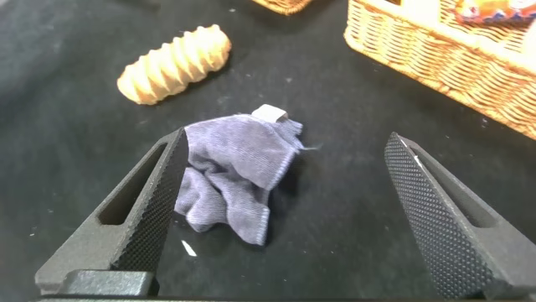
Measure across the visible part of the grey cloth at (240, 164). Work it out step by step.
True span: about 10.1 cm
Edges: (232, 228), (247, 115)
Span in the image = sqrt((247 - 232)^2 + (228 - 115)^2) = 114 px
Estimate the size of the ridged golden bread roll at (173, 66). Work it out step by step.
True span: about 14.5 cm
Edges: (122, 93), (227, 38)
Span in the image = sqrt((227 - 122)^2 + (93 - 38)^2) = 119 px
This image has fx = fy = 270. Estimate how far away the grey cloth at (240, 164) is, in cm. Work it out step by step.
Distance = focal length * true span / span in the image = 270 * 10.1 / 114 = 23.9 cm
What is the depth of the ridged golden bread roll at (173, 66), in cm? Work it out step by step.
Distance = focal length * true span / span in the image = 270 * 14.5 / 119 = 32.9 cm
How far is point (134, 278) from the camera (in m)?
0.065
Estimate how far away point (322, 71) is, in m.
0.304
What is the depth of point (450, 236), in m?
0.082
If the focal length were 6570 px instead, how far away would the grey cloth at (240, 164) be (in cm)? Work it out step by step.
Distance = focal length * true span / span in the image = 6570 * 10.1 / 114 = 582.1 cm
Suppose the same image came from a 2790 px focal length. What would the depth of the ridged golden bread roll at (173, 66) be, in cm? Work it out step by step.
Distance = focal length * true span / span in the image = 2790 * 14.5 / 119 = 340.0 cm
